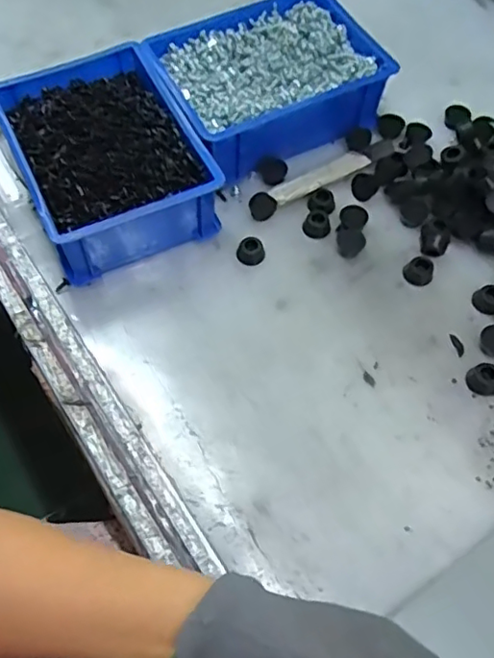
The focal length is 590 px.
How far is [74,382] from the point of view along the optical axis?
457mm

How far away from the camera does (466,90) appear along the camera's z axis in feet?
2.141

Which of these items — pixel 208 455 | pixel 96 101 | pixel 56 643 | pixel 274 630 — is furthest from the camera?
pixel 96 101

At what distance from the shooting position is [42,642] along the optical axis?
29.8cm

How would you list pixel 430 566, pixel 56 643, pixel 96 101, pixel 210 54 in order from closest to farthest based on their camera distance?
pixel 56 643, pixel 430 566, pixel 96 101, pixel 210 54

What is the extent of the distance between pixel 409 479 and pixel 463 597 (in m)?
0.085

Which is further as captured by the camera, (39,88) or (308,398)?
(39,88)

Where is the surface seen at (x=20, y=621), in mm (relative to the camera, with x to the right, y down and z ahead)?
(-120, 156, 294)

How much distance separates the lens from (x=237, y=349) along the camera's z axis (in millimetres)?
482

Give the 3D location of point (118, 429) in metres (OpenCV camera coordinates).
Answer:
(-0.098, 0.078, 0.437)

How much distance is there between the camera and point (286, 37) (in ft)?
1.971

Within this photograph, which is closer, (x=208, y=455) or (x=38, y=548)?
(x=38, y=548)

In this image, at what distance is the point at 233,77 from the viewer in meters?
0.580

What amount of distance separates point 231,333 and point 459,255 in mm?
210

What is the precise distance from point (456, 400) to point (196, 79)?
14.77 inches

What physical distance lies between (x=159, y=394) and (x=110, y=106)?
262 mm

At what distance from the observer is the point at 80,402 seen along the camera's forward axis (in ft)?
1.468

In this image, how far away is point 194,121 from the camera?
0.512m

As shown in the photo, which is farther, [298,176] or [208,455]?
[298,176]

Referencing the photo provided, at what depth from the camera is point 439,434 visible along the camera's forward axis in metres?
0.445

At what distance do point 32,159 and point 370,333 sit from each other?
0.318m

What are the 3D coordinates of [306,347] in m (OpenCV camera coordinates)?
(0.046, 0.017, 0.482)

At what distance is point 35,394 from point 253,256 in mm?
1005
